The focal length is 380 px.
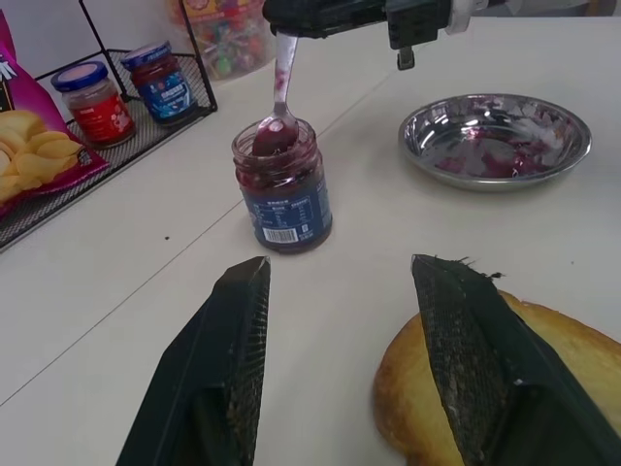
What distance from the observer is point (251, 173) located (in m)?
0.229

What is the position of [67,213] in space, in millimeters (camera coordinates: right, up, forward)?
(-229, 22, 361)

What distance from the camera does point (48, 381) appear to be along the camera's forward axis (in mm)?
226

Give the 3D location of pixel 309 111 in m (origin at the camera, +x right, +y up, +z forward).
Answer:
(-0.001, 0.144, 0.441)

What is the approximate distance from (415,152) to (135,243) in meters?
0.241

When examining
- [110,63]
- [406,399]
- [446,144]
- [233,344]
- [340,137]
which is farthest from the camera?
[110,63]

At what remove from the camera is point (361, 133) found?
38.3 centimetres

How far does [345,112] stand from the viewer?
424 millimetres

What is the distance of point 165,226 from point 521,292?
0.872ft

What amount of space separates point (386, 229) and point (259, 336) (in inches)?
8.12

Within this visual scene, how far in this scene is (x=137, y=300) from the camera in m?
0.264

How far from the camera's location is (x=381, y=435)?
174 millimetres

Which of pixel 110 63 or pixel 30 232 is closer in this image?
pixel 30 232

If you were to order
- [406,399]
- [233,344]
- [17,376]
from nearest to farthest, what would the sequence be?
[233,344], [406,399], [17,376]

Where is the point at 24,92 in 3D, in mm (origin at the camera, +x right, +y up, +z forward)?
(-246, 124, 328)

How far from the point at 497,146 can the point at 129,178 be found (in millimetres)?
348

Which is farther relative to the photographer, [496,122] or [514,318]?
[496,122]

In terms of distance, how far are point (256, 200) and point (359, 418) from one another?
0.137m

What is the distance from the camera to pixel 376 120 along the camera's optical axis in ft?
1.301

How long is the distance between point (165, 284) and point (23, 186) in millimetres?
188

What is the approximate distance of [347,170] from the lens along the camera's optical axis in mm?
338

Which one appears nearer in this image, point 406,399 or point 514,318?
point 514,318

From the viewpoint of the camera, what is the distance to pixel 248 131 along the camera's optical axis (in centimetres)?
24.3
